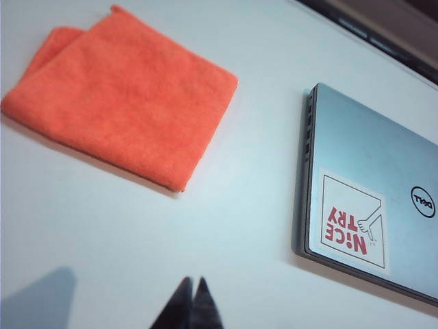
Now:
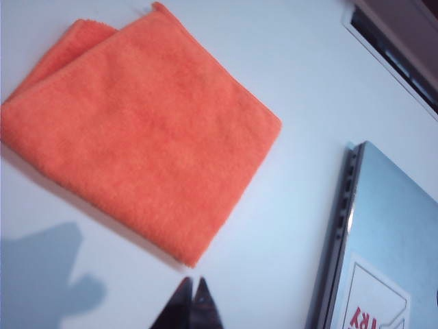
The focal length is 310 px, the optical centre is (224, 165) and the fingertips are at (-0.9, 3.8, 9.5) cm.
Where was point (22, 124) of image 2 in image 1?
[26, 103]
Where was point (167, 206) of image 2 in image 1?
[151, 148]
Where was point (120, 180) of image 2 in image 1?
[110, 133]
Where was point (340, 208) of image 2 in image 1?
[305, 138]
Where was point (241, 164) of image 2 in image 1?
[208, 112]
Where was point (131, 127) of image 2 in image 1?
[110, 96]
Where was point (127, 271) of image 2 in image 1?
[129, 199]
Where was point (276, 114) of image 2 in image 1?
[231, 72]
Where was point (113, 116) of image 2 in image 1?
[95, 90]
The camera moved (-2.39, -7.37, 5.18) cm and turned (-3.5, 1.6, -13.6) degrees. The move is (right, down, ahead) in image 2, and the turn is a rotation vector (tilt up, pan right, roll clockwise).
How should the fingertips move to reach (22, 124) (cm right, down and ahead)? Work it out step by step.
Same point in image 1: (26, 103)
Lens distortion: small
Corrected for the turn = (26, 103) rotated by (3.5, -1.6, 13.6) degrees = (33, 34)
Shift in y = 34 - 124 = -90 px
Pixels from centre = 34 - 165 = -131 px
Depth = (focal length * move down - pixels from centre * move ahead) / shift = (310 * (-7.37) - (-131) * 5.18) / (-90) = (-2284.7 - (-678.58)) / (-90) = -1606.12 / (-90) = 17.8 cm
Right of the camera = (x - centre x) * depth / focal length = (22 - 224) * 17.8 / 310 = -11.6 cm
Down from the camera = (y - centre y) * depth / focal length = (124 - 165) * 17.8 / 310 = -2.4 cm
From the fingertips = (right, down, depth) - fingertips = (-11.6, -2.4, 17.8) - (-0.9, 3.8, 9.5) = (-10.7, -6.2, 8.3) cm
Between the fingers? no
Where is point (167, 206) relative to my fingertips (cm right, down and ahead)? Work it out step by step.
Same point in image 1: (151, 148)
Lens distortion: small
Corrected for the turn = (151, 148) rotated by (3.5, -1.6, 13.6) degrees = (150, 111)
Shift in y = 111 - 206 = -95 px
Pixels from centre = 111 - 165 = -54 px
Depth = (focal length * move down - pixels from centre * move ahead) / shift = (310 * (-7.37) - (-54) * 5.18) / (-95) = (-2284.7 - (-279.72)) / (-95) = -2004.98 / (-95) = 21.1 cm
Right of the camera = (x - centre x) * depth / focal length = (167 - 224) * 21.1 / 310 = -3.9 cm
Down from the camera = (y - centre y) * depth / focal length = (206 - 165) * 21.1 / 310 = 2.8 cm
From the fingertips = (right, down, depth) - fingertips = (-3.9, 2.8, 21.1) - (-0.9, 3.8, 9.5) = (-3.0, -1.0, 11.6) cm
Between the fingers? no
